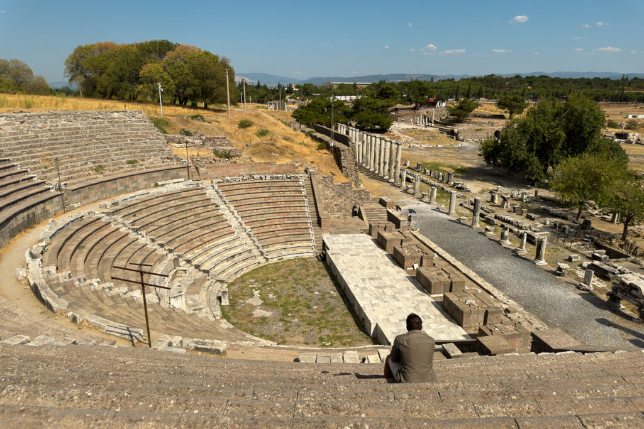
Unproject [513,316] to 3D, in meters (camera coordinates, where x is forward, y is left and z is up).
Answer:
(17.98, -8.61, -4.61)

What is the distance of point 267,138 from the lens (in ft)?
141

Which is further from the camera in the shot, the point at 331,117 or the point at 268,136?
the point at 331,117

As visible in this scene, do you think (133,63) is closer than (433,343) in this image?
No

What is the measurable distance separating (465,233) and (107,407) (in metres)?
27.0

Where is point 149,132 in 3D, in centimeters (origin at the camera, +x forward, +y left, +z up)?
(3509, 1515, 723)

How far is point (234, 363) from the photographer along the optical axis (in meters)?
10.0

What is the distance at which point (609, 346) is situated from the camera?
1536cm

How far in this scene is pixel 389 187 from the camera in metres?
43.0

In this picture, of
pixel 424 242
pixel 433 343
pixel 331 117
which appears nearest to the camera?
pixel 433 343

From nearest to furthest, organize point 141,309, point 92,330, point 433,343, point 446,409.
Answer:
point 446,409 < point 433,343 < point 92,330 < point 141,309

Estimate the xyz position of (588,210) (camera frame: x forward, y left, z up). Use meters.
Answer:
(36.84, -24.60, 0.41)

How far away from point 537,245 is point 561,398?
20095mm

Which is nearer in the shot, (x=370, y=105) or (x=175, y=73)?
(x=175, y=73)

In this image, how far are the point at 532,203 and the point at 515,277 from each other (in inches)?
795

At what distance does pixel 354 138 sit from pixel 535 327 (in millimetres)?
38664

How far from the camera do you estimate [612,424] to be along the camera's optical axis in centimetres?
546

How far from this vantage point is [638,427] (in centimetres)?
540

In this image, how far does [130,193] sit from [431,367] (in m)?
25.5

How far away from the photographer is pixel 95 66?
51219mm

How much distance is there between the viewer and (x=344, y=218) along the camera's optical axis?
30.3 m

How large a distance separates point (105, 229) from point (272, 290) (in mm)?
9335

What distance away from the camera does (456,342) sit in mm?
15703
